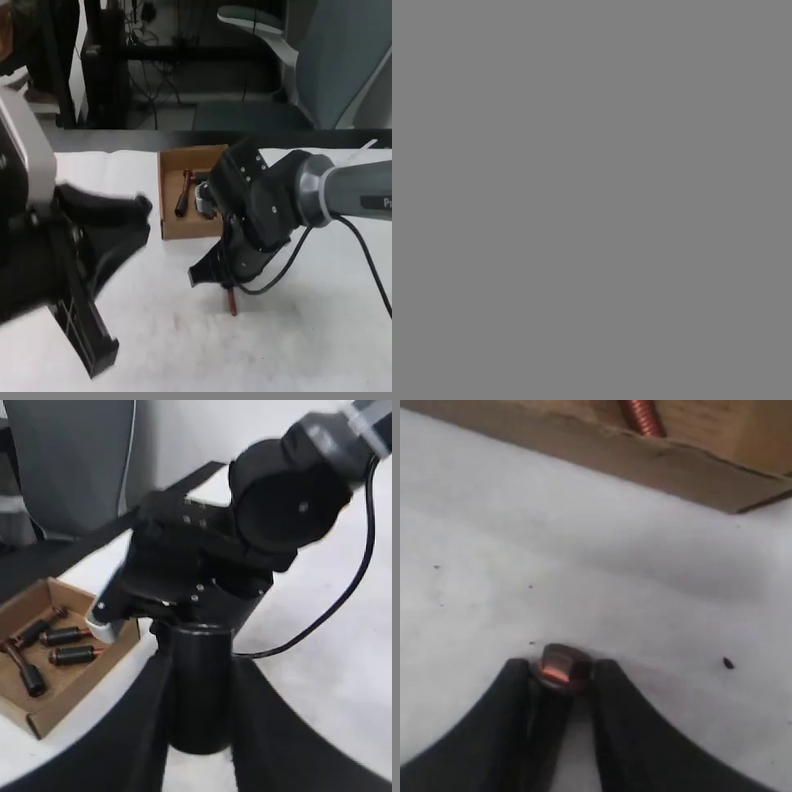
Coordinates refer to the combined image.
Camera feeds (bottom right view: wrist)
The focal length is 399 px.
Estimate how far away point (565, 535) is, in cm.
12.9
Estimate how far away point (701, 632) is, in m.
0.129
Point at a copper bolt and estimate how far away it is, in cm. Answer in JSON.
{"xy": [562, 663], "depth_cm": 11.3}
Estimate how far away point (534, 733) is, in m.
0.118
